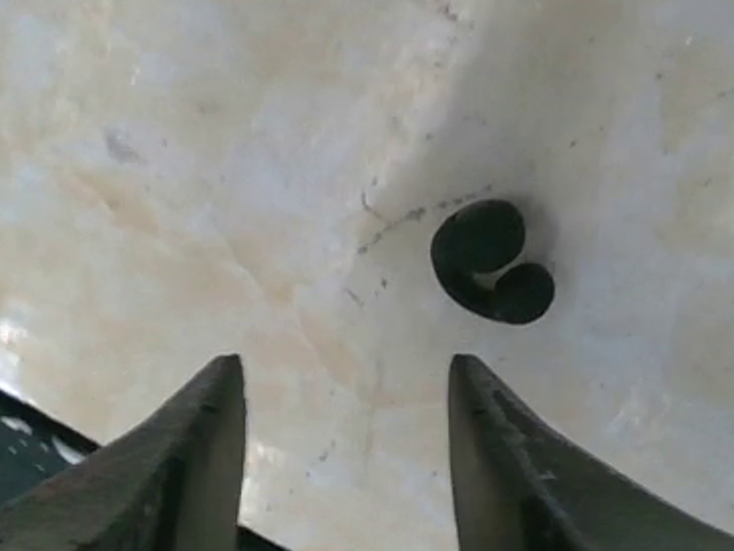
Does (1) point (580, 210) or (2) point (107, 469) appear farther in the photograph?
(1) point (580, 210)

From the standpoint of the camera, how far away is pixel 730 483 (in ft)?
0.612

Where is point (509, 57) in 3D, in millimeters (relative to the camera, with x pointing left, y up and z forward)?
(-28, 42, 168)

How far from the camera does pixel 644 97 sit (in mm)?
164

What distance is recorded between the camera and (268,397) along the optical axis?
0.686ft

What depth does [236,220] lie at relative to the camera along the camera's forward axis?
19.5 centimetres

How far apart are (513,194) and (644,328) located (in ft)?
0.128

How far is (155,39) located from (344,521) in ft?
0.400

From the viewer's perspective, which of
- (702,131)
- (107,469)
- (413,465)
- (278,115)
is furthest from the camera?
(413,465)

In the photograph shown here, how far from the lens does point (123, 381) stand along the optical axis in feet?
0.717

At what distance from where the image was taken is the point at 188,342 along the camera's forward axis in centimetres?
20.9

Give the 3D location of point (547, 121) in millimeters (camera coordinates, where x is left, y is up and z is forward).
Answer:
(-36, 30, 170)

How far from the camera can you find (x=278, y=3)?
176 mm

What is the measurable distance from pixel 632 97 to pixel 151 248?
0.365 ft

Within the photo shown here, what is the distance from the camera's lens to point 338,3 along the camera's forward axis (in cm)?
17.3

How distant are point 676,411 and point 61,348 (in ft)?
0.483

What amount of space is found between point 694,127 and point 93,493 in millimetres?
128

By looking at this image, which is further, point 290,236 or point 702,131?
point 290,236

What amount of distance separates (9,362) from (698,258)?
16.9 centimetres

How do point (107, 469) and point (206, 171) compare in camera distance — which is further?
point (206, 171)

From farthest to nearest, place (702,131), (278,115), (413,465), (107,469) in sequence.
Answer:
(413,465) → (278,115) → (702,131) → (107,469)

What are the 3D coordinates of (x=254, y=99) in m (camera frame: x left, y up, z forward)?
(0.024, 0.037, 0.184)

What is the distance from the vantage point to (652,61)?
0.530 feet
